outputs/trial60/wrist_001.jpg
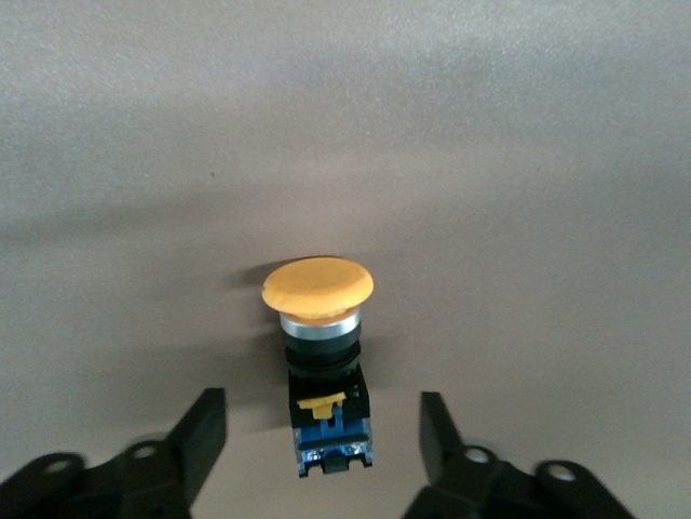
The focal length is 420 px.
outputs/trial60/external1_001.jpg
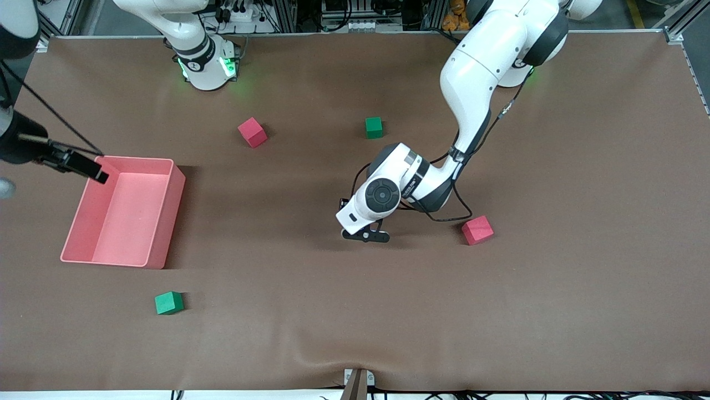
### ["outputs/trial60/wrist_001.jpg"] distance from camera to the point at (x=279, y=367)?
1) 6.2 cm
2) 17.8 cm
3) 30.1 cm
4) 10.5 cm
2

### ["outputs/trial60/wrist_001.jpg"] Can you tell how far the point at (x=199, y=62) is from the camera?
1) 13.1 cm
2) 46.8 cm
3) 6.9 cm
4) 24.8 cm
1

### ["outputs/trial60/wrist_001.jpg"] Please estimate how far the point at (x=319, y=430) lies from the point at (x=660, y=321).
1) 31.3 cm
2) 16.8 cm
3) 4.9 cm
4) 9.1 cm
2

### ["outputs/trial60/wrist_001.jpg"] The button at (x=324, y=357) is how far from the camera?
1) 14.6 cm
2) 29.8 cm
1

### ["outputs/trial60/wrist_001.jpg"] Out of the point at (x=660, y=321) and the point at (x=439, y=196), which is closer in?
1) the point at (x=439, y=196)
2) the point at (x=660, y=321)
1

